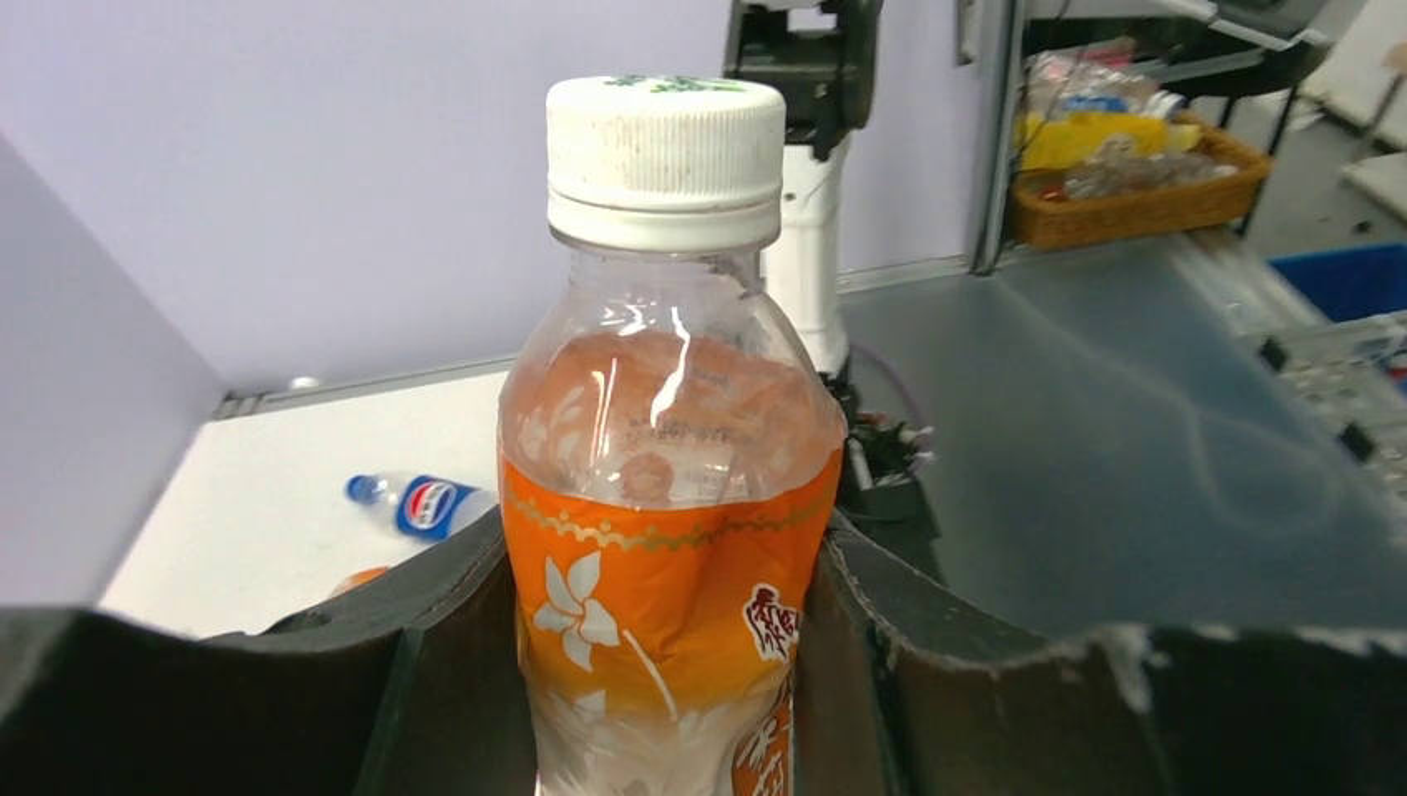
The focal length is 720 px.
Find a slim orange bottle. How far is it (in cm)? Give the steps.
Pixel: (671, 423)
Edges: (500, 436), (842, 436)
Span in pixels = 842 − 500 = 342 px
Actual span ≈ 4.6 cm
Distance from the camera = focal length × actual span ÷ span in pixels = 720 × 4.6 ÷ 342 = 9.7 cm
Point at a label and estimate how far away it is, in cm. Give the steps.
Pixel: (437, 496)
Edges: (419, 536), (443, 479)
Span in pixels = √((443 − 419)² + (536 − 479)²) = 62 px
Actual span ≈ 6.0 cm
Distance from the camera = focal length × actual span ÷ span in pixels = 720 × 6.0 ÷ 62 = 69.7 cm
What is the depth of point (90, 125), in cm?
74.9
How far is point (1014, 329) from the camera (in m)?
0.813
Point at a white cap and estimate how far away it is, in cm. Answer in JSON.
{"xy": [661, 141], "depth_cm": 7.9}
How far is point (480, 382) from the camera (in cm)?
90.6
